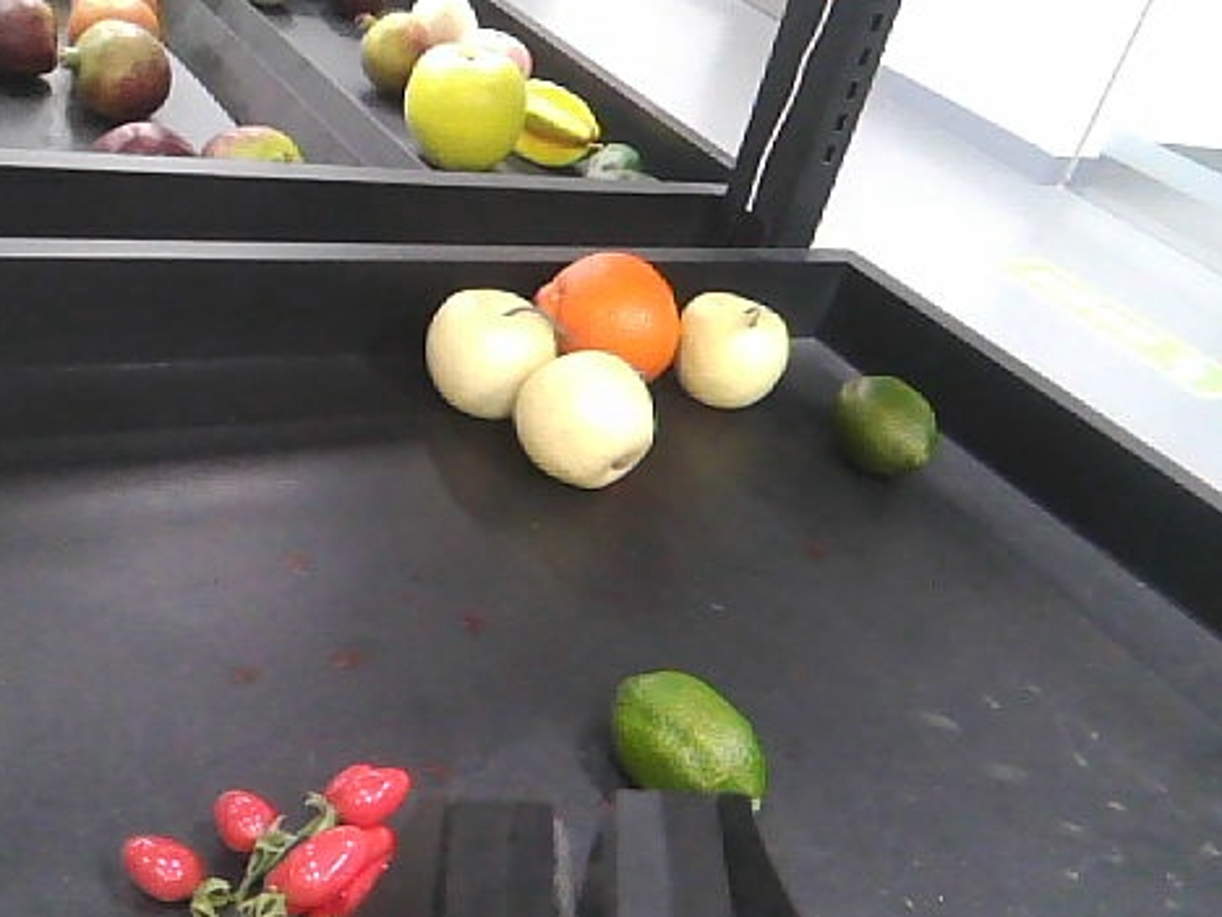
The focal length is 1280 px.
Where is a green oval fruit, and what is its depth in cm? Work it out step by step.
Pixel: (682, 738)
Edges: (615, 724), (758, 738)
Apparent span = sqrt((758 - 615)^2 + (738 - 724)^2) = 144 px
Actual span ≈ 6.3 cm
Distance = focal length * actual span / apparent span = 1280 * 6.3 / 144 = 56.0 cm
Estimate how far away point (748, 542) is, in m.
0.787
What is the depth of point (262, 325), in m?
0.807
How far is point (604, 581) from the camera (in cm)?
71.4
